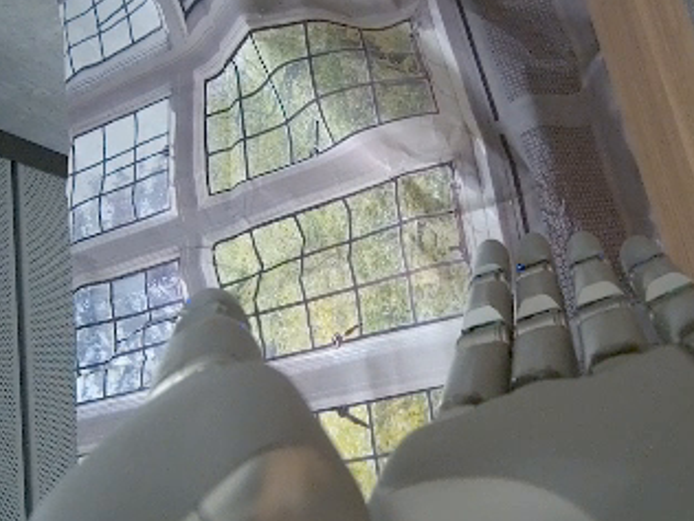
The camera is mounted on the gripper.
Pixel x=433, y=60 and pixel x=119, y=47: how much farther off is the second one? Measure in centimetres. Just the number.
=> 26.5
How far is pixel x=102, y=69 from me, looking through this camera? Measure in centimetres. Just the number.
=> 89.9
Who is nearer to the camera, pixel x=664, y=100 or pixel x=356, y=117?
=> pixel x=664, y=100
